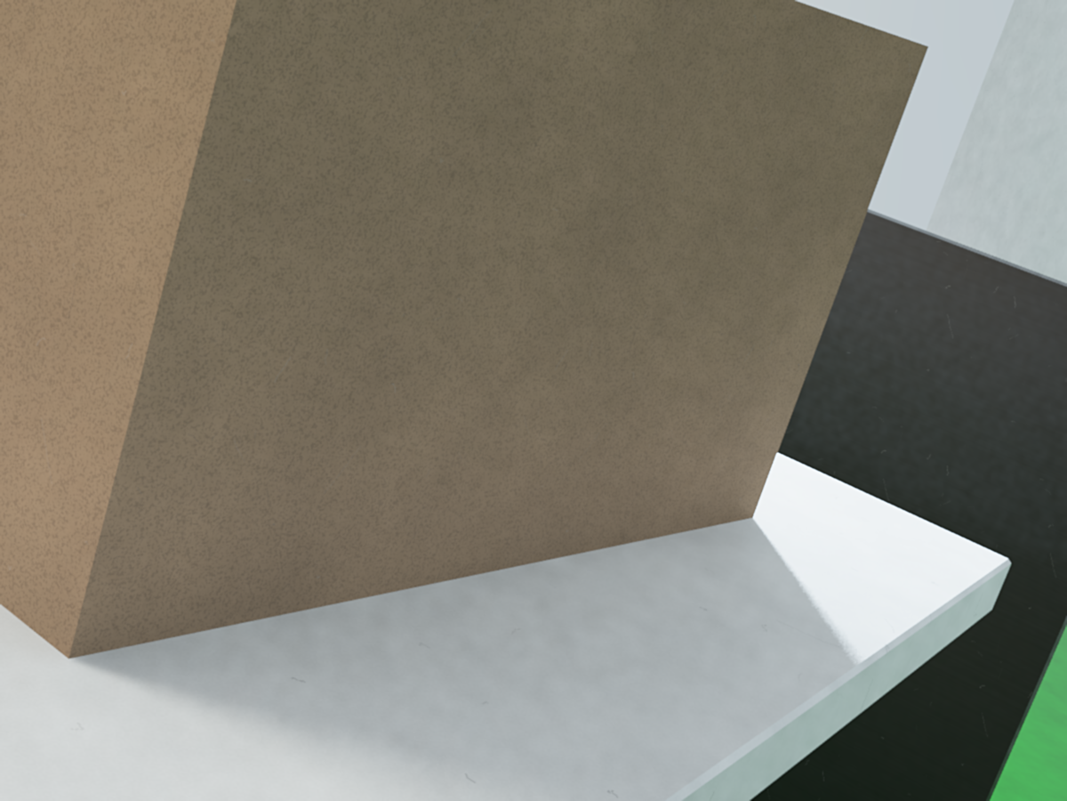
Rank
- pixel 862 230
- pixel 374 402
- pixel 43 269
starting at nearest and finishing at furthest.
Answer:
pixel 43 269, pixel 374 402, pixel 862 230

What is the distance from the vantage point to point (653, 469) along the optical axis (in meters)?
0.644

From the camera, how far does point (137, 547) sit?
43.4cm

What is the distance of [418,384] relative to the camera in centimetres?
50.1

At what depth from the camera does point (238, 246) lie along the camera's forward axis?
0.418 m

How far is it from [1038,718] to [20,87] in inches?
86.28

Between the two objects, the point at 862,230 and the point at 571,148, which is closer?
the point at 571,148

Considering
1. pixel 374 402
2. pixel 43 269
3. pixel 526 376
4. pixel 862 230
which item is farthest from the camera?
pixel 862 230

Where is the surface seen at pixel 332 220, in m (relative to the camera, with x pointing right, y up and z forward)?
(-0.055, 0.049, 0.441)

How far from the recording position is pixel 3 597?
0.447 m

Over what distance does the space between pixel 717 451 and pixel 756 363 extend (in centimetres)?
4.0

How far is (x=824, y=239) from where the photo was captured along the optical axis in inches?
26.71

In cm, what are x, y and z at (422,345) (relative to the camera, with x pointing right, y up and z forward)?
(-3.4, 1.7, 49.5)

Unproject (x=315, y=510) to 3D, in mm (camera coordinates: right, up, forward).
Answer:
(-66, -33, 487)

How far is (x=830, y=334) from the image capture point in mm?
1073

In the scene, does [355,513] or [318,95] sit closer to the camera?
[318,95]

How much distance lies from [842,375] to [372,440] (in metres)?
0.630

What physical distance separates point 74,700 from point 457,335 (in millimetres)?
164

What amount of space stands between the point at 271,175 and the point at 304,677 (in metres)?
0.144

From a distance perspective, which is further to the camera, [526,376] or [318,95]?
[526,376]

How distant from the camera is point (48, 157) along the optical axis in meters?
0.428

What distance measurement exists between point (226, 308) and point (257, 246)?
0.059 ft

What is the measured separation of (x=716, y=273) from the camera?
61.8cm
